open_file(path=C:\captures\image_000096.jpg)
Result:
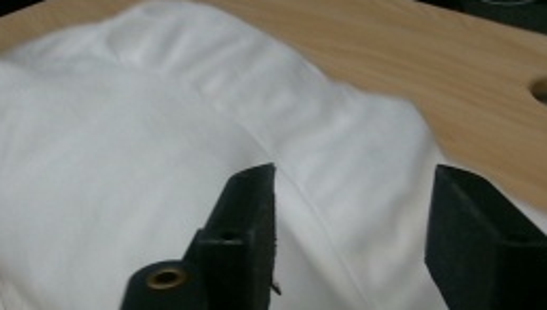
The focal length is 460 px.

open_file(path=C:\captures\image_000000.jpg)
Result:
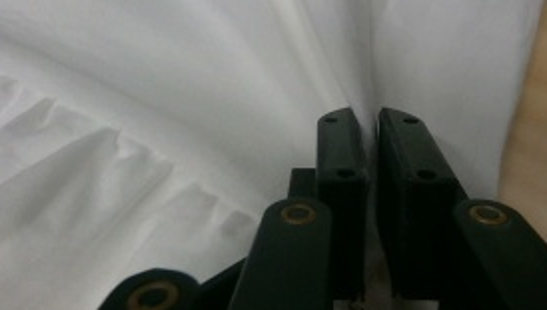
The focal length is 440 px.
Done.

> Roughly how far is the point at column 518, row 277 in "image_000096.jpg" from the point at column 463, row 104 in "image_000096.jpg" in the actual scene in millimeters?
306
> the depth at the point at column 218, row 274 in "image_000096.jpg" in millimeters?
72
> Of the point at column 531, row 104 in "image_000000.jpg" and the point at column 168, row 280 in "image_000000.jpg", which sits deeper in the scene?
point at column 531, row 104 in "image_000000.jpg"
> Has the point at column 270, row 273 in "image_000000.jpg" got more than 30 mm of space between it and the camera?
yes
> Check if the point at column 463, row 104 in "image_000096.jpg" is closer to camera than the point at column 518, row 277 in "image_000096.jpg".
no
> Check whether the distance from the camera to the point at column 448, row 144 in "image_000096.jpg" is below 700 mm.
yes
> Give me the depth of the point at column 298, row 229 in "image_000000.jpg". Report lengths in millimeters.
70
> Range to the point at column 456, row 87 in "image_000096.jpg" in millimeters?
366
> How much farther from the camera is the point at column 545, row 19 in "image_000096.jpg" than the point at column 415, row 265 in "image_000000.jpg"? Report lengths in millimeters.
1595
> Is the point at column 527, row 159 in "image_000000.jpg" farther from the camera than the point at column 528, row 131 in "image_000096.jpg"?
no
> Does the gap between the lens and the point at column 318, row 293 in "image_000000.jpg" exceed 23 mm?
yes
